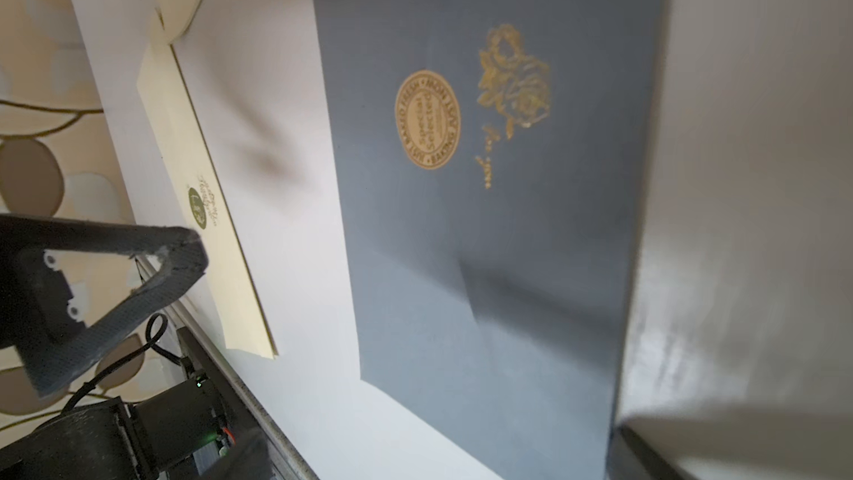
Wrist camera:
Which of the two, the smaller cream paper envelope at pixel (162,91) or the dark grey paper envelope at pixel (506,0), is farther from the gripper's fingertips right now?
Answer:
smaller cream paper envelope
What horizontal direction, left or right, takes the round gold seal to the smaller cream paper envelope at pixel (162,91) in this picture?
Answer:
left
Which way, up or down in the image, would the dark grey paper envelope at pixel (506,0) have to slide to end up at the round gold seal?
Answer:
down
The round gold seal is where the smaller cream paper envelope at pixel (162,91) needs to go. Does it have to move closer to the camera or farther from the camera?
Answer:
closer
